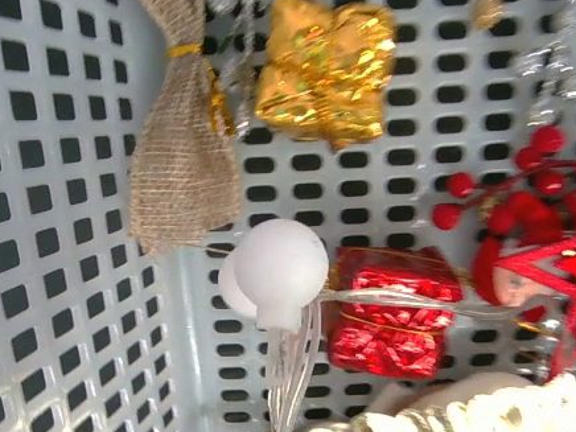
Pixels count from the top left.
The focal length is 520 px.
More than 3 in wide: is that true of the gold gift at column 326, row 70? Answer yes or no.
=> no
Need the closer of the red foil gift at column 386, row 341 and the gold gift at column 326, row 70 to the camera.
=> the gold gift
